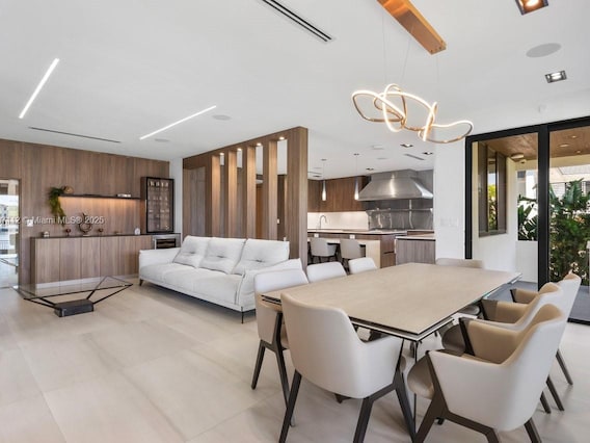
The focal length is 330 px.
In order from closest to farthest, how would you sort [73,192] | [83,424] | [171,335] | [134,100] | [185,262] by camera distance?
1. [83,424]
2. [171,335]
3. [134,100]
4. [185,262]
5. [73,192]

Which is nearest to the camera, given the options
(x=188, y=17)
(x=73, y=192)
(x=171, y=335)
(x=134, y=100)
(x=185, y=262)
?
(x=188, y=17)

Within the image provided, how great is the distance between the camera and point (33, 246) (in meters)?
6.24

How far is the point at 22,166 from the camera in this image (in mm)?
6342

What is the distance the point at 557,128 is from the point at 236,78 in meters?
3.79

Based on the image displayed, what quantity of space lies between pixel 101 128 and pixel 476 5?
5.34m

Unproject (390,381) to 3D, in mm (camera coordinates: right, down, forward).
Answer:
(461, 771, 1601)

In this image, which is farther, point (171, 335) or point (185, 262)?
point (185, 262)

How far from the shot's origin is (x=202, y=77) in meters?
3.47

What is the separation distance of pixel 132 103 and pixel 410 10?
11.6 ft

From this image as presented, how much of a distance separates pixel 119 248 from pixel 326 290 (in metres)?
6.14

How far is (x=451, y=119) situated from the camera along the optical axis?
4.66 m

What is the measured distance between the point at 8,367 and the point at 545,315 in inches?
149

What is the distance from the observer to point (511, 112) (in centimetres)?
415

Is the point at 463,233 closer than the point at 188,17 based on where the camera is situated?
No

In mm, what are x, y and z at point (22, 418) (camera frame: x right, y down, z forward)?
(-1643, 1189, 2086)

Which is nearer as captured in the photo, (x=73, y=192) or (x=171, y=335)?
(x=171, y=335)

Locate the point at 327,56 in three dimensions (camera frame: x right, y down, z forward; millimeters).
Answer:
(293, -1452, 2944)

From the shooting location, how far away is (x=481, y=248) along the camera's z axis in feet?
16.1

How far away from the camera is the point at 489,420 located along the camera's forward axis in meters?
1.23

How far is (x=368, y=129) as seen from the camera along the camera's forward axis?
17.4 ft

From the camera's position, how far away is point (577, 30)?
2.49m

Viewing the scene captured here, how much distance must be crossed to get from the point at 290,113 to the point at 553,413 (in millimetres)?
4011
